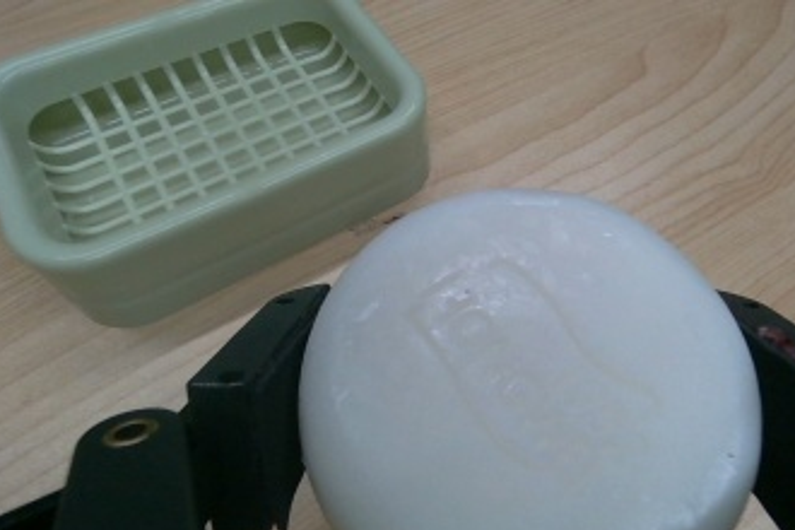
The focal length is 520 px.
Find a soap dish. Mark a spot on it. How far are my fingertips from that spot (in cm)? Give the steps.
Where the fingertips would meet: pixel (502, 324), depth ≈ 11.4 cm
Soap dish: pixel (193, 155), depth ≈ 16.6 cm
Forward = object depth - fingertip depth = 16.6 - 11.4 = 5.2 cm
Right of the fingertips ≈ -9.4 cm
Down from the fingertips ≈ -5.0 cm
Straight-line distance = √(forward² + right² + down²) = √(5.2² + (-9.4)² + (-5.0)²) = 11.8 cm
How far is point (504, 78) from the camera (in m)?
0.213
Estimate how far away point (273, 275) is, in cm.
16.6
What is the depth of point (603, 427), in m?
0.065
